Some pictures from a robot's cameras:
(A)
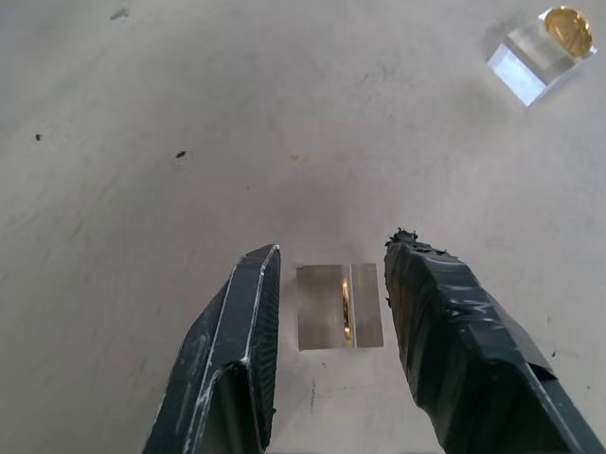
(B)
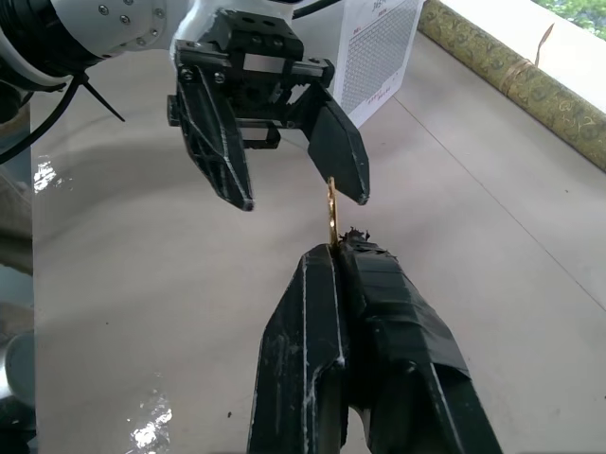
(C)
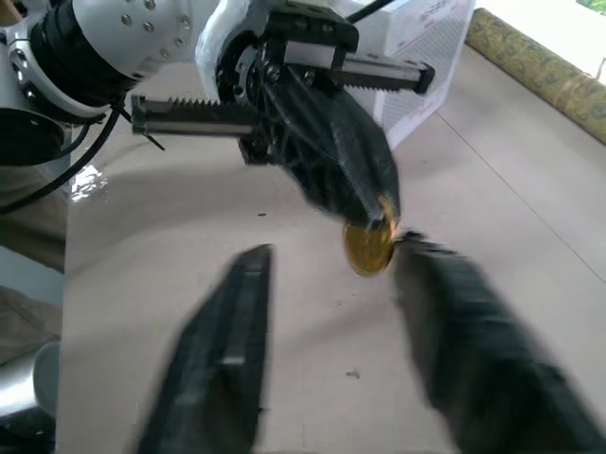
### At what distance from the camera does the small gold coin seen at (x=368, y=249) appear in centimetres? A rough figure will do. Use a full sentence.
The distance from the camera to the small gold coin seen at (x=368, y=249) is 9 centimetres.

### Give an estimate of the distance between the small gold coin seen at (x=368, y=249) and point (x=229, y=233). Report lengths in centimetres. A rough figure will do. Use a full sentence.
The estimated distance from point (x=229, y=233) to the small gold coin seen at (x=368, y=249) is 22 centimetres.

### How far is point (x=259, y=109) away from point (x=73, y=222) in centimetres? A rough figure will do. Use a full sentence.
A string stretched from point (x=259, y=109) to point (x=73, y=222) would measure 24 centimetres.

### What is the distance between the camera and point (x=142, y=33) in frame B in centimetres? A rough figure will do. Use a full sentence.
Point (x=142, y=33) in frame B is at a depth of 21 centimetres.

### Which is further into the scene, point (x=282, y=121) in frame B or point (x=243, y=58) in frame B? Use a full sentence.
Of point (x=282, y=121) in frame B and point (x=243, y=58) in frame B, the more distant from the viewpoint is point (x=282, y=121) in frame B.

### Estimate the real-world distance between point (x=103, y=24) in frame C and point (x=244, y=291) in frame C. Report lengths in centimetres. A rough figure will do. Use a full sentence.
Point (x=103, y=24) in frame C and point (x=244, y=291) in frame C sit about 18 centimetres from each other.

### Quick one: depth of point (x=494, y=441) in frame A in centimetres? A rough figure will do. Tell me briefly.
The depth of point (x=494, y=441) in frame A is 6 centimetres.

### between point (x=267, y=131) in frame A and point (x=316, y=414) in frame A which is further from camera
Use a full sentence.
Between point (x=267, y=131) in frame A and point (x=316, y=414) in frame A, the object deeper in the scene is point (x=267, y=131) in frame A.

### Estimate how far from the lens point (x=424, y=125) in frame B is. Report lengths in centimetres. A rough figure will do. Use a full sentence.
Point (x=424, y=125) in frame B has a depth from the camera of 39 centimetres.

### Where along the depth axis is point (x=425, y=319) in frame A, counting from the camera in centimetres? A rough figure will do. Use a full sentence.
Point (x=425, y=319) in frame A has a depth from the camera of 7 centimetres.

